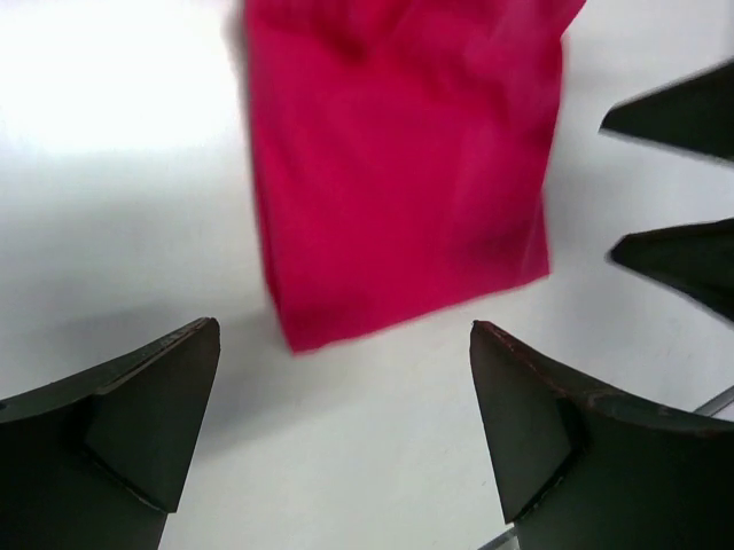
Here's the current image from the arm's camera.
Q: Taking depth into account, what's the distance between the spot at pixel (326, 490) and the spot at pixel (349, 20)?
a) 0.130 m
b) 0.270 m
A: b
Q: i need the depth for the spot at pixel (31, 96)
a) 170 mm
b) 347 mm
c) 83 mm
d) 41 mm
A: a
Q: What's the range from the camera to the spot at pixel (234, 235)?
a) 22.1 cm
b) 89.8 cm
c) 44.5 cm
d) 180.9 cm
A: a
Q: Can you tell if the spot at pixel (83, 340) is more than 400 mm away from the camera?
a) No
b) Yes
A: a
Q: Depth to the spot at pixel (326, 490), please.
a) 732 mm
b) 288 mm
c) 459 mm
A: b
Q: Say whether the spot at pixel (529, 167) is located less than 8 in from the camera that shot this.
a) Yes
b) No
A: b
